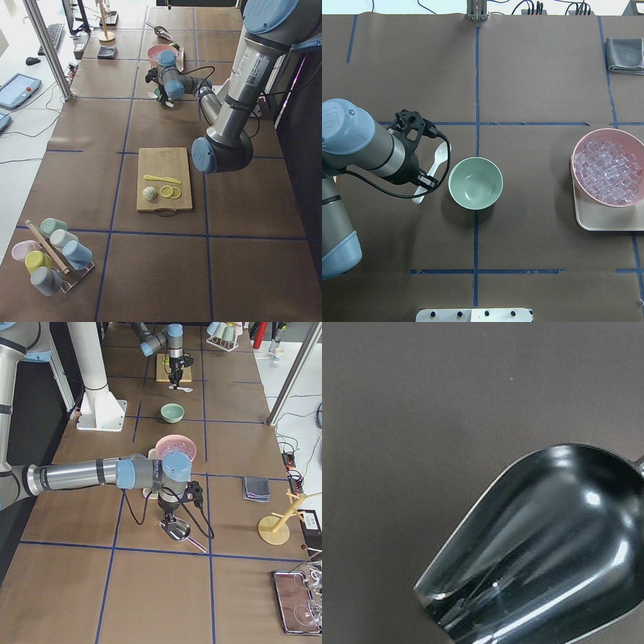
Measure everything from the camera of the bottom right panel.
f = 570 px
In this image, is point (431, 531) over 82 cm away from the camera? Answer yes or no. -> no
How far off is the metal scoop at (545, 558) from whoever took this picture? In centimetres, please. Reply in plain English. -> The metal scoop at (545, 558) appears at a camera distance of 30.0 cm.
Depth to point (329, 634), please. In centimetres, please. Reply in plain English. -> The z-distance from the camera to point (329, 634) is 35.0 cm.
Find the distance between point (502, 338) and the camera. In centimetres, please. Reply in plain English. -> Point (502, 338) sits 32.9 cm from the camera.
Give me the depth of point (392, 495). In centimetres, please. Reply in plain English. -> Point (392, 495) has a depth from the camera of 34.1 cm.
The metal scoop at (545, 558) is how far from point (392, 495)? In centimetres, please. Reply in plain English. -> Measured in 3D, the distance from point (392, 495) to the metal scoop at (545, 558) is 10.0 cm.
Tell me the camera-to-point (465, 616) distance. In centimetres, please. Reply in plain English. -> The depth of point (465, 616) is 31.4 cm.
